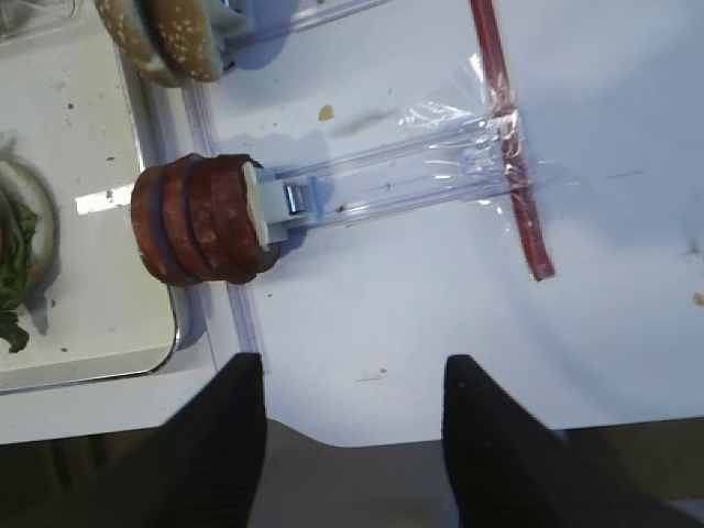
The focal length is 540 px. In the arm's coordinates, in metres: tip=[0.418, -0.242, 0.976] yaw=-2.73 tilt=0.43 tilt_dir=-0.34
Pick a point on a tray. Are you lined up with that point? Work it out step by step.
Tray: at (103, 321)
Spot straight below the gripper: (452, 269)
Offset right in the picture ≈ -0.214 m
Offset up in the picture ≈ -0.042 m
Picture right, in the arm's axes = (cos(yaw), sin(yaw)) = (cos(-2.73), sin(-2.73)) = (-0.916, -0.400)
Picture up, in the arm's axes = (-sin(yaw), cos(yaw)) = (0.400, -0.916)
Move = offset right * picture right + offset up * picture up = -0.214 * (-0.916, -0.400) + (-0.042) * (0.400, -0.916) = (0.179, 0.124) m
Target = tip + move = (0.418, -0.242) + (0.179, 0.124) = (0.597, -0.118) m
Distance to move = sqrt(0.179^2 + 0.124^2) = 0.218 m
Lined up (within 0.02 m)? 0.218 >= 0.02, so no
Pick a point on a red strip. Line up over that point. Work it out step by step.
Red strip: at (541, 266)
Spot straight below the gripper: (452, 269)
Offset right in the picture ≈ 0.044 m
Offset up in the picture ≈ 0.004 m
Picture right, in the arm's axes = (cos(yaw), sin(yaw)) = (cos(-2.73), sin(-2.73)) = (-0.916, -0.400)
Picture up, in the arm's axes = (-sin(yaw), cos(yaw)) = (0.400, -0.916)
Move = offset right * picture right + offset up * picture up = 0.044 * (-0.916, -0.400) + 0.004 * (0.400, -0.916) = (-0.039, -0.021) m
Target = tip + move = (0.418, -0.242) + (-0.039, -0.021) = (0.379, -0.263) m
Distance to move = sqrt((-0.039)^2 + (-0.021)^2) = 0.044 m
Lined up already (within 0.02 m)? 0.044 >= 0.02, so no
